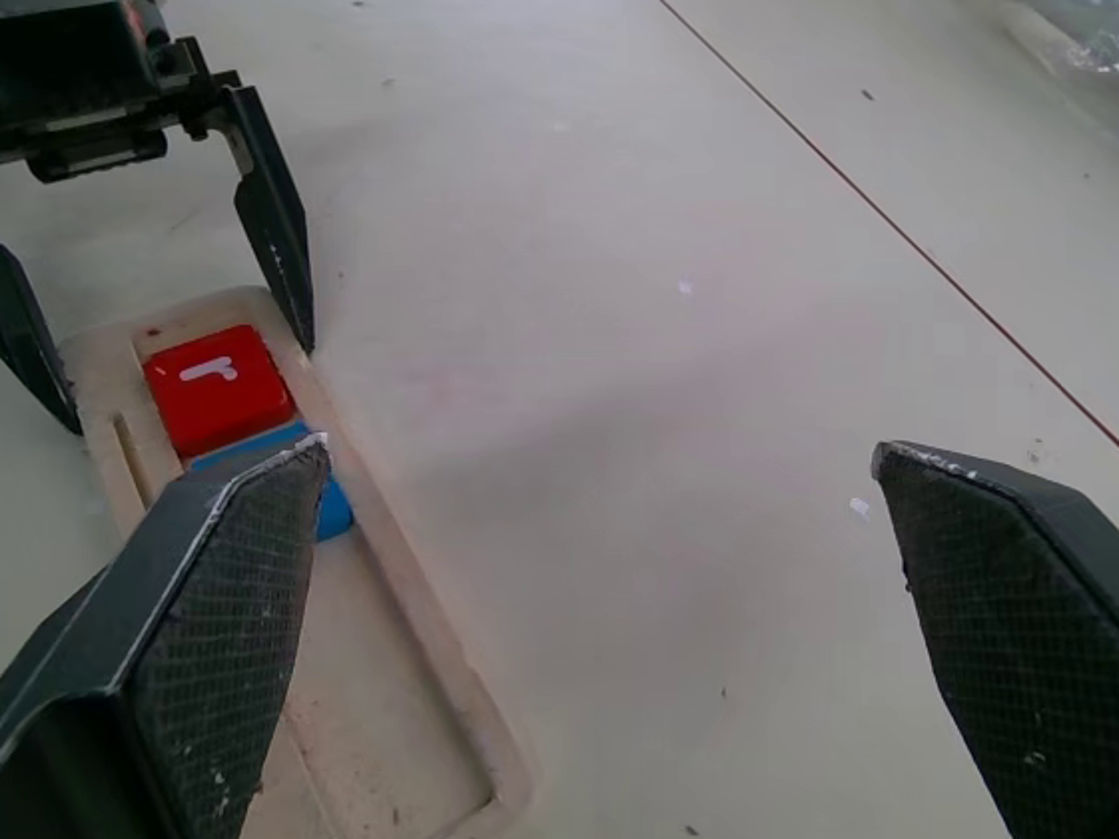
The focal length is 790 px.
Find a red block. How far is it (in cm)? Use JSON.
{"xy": [220, 393], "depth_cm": 21.5}
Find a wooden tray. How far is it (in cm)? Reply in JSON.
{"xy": [393, 772], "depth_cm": 17.0}
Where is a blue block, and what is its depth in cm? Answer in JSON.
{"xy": [336, 509], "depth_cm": 20.0}
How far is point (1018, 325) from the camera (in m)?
0.273
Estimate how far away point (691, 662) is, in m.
0.194
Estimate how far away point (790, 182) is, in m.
0.311
